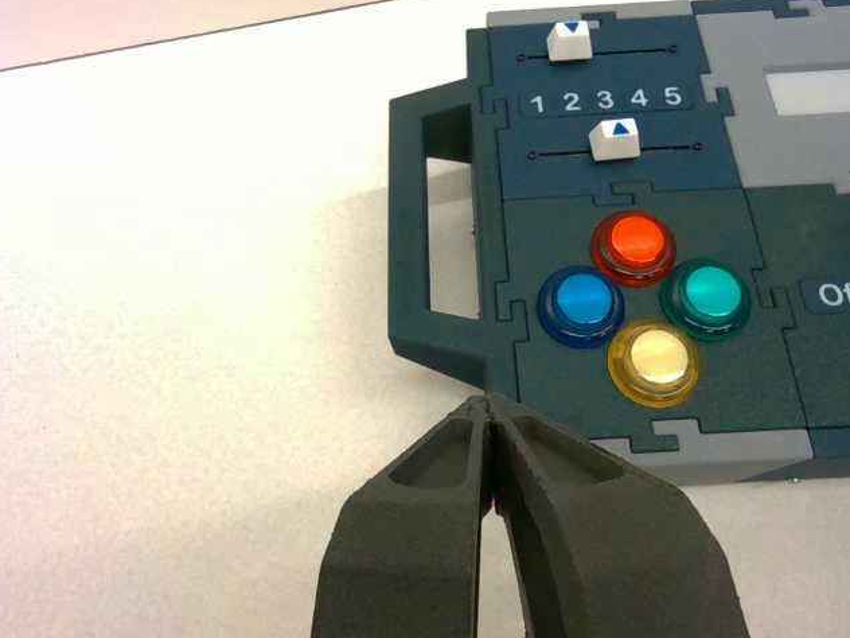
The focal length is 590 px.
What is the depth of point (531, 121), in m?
0.256
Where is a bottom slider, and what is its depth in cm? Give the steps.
Position in the image: (615, 139)
Endpoints: (590, 142), (639, 137)
Size in the image = √((639 - 590)² + (142 - 137)²) = 49 px
Actual size ≈ 2.0 cm
Distance from the camera = focal length × actual size / size in the image = 590 × 2.0 / 49 = 24.1 cm
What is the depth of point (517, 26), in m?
0.278
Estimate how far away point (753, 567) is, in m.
0.262
